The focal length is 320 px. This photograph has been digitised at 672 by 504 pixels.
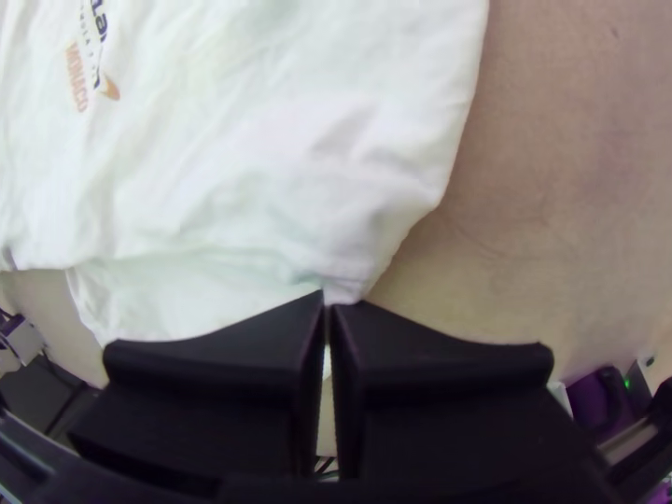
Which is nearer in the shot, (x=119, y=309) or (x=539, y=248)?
(x=539, y=248)

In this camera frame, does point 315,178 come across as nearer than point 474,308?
Yes

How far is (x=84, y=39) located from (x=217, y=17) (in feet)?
0.269

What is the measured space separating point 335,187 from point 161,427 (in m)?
0.078

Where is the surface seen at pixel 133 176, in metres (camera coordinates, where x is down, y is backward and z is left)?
(-0.029, -0.112, 0.085)

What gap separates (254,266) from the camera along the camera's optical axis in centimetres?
12.0

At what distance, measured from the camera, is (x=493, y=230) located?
4.31 inches

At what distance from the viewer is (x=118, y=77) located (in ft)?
0.305

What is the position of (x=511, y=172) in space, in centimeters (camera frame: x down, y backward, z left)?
(-2.6, -9.7, -6.1)

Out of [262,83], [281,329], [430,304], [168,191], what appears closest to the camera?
[281,329]

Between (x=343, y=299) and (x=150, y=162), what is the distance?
0.090m

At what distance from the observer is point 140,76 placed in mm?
92

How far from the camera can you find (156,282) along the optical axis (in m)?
0.138

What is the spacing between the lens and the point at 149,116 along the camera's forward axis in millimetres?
99

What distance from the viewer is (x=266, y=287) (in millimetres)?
123

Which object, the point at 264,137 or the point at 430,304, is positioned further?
the point at 430,304

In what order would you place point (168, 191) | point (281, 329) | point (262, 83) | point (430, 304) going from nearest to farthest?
point (281, 329), point (262, 83), point (168, 191), point (430, 304)

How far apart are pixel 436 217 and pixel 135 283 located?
145 millimetres

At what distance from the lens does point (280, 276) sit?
118 millimetres

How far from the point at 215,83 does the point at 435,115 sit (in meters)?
0.072

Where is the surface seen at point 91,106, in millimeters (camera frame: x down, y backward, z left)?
(-60, -99, 108)

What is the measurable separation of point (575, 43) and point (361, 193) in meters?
0.093

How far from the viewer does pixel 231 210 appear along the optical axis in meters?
0.109
